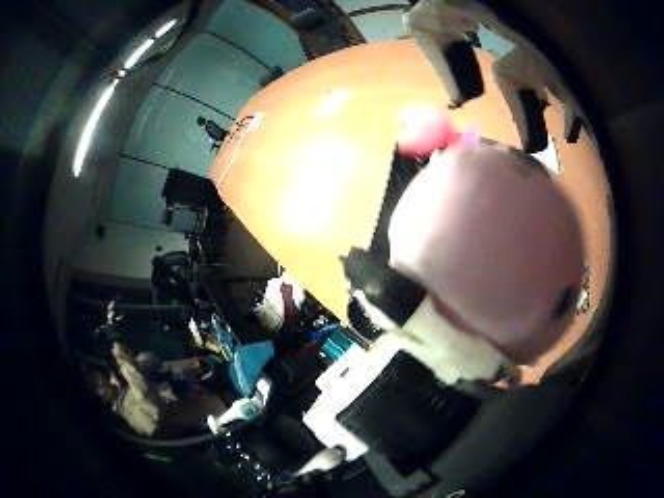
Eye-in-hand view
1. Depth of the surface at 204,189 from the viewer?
Somewhere near 229.1 centimeters.
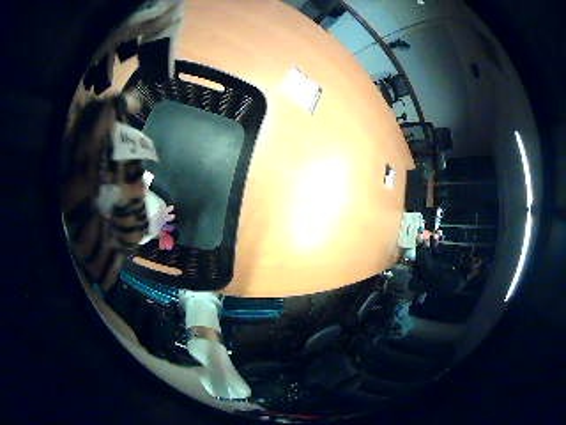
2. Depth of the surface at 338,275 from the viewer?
Somewhere near 50.6 centimeters.
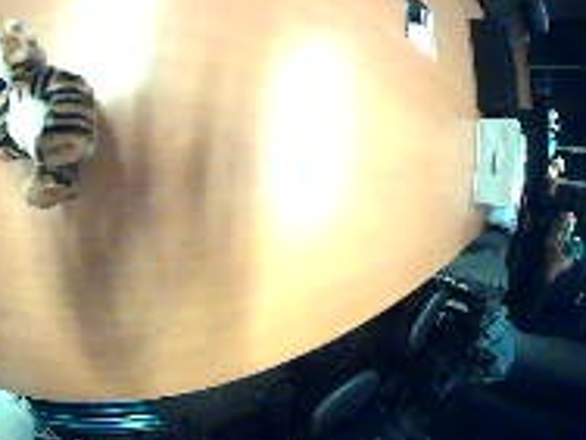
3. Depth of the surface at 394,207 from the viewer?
Somewhere near 44.5 centimeters.
